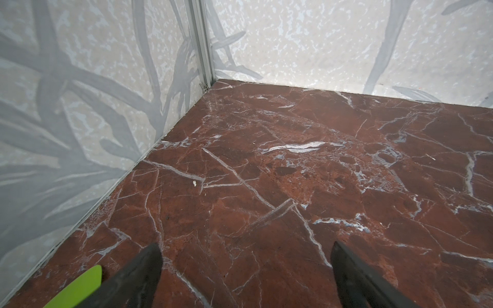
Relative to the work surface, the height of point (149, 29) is 12.0cm.
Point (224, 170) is 0.0cm above the work surface.
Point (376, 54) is 5.9cm above the work surface.
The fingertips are 8.1cm off the work surface.
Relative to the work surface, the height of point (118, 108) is 4.3cm.
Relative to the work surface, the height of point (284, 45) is 6.7cm.
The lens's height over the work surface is 18.4cm.
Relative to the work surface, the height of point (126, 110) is 3.4cm.
